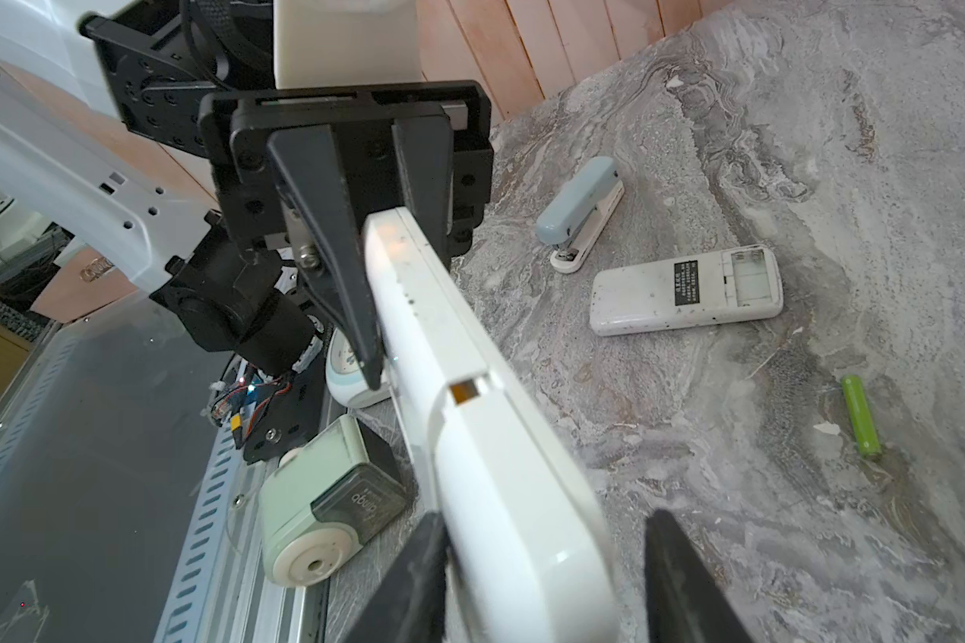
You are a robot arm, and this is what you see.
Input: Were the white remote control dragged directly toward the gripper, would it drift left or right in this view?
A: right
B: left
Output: B
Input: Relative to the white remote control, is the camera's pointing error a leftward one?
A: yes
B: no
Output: A
